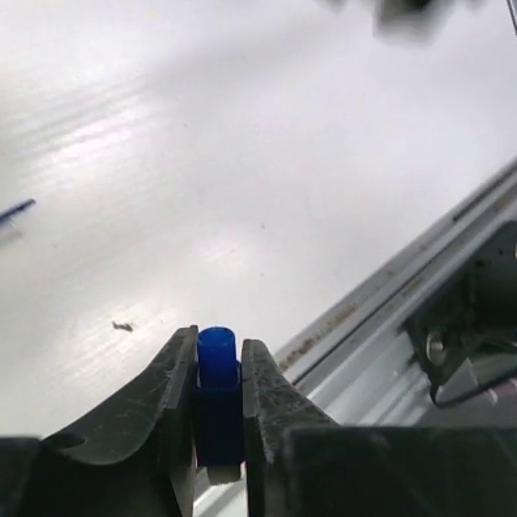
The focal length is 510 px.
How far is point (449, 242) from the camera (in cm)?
45.6
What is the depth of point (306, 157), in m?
0.359
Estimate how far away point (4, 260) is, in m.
0.245
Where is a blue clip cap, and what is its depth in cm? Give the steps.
Position in the image: (217, 340)
Endpoints: (215, 326), (218, 388)
Size in pixels = √((218 - 215)² + (388 - 326)²) = 62 px
True size ≈ 1.5 cm
Depth = focal length · true size / size in pixels = 510 · 1.5 / 62 = 12.3 cm
